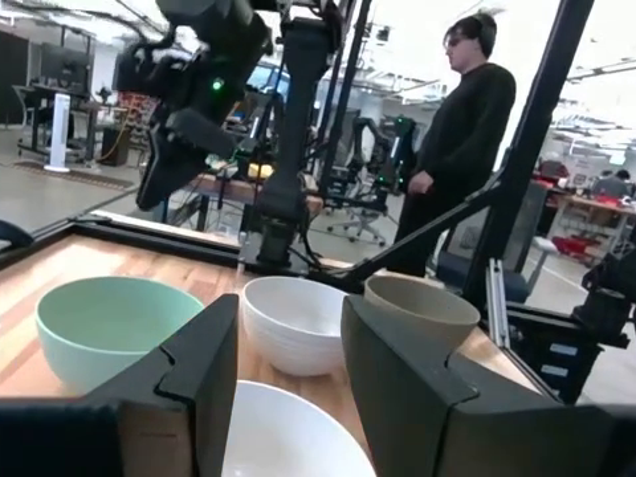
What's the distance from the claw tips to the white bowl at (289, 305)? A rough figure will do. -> about 44 centimetres
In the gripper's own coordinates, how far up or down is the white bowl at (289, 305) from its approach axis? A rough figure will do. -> down by 20 centimetres
